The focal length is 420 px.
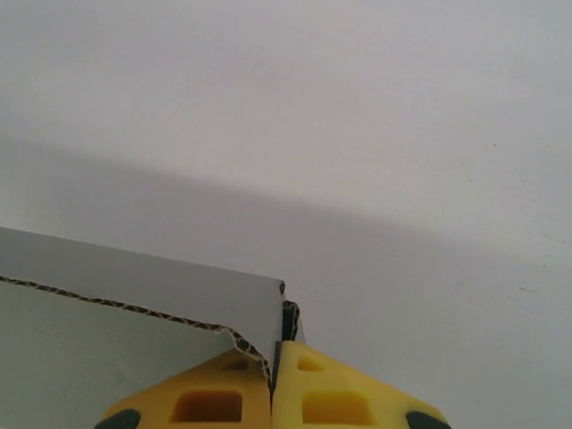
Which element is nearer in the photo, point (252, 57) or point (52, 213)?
point (52, 213)

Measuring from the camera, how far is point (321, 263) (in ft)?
0.725

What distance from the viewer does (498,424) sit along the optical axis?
0.602ft

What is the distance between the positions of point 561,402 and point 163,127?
0.258 meters

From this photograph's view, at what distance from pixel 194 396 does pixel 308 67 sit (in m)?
0.252

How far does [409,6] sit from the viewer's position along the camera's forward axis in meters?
0.305

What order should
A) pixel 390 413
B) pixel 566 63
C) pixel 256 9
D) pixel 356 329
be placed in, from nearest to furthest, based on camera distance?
pixel 390 413 → pixel 356 329 → pixel 566 63 → pixel 256 9

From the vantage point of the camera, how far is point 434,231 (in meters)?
0.226

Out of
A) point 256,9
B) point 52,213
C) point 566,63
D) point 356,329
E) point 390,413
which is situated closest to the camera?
point 390,413

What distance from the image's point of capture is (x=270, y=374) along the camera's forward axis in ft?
0.252

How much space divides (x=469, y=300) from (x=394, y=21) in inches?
7.98

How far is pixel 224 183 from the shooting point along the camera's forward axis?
0.247m

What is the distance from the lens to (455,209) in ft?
0.756

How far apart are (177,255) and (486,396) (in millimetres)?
165

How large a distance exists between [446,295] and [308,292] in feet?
0.225

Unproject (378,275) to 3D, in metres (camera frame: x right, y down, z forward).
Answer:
(0.047, 0.032, 0.216)

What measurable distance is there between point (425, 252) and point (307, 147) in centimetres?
9.1

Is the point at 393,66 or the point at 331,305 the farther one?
the point at 393,66

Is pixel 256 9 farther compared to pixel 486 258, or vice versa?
pixel 256 9

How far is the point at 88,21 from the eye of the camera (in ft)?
1.051

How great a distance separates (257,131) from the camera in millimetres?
262

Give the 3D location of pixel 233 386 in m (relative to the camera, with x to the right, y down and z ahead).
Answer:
(-0.009, 0.030, 0.072)

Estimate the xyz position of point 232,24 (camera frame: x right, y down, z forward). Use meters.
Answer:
(-0.040, -0.142, 0.309)
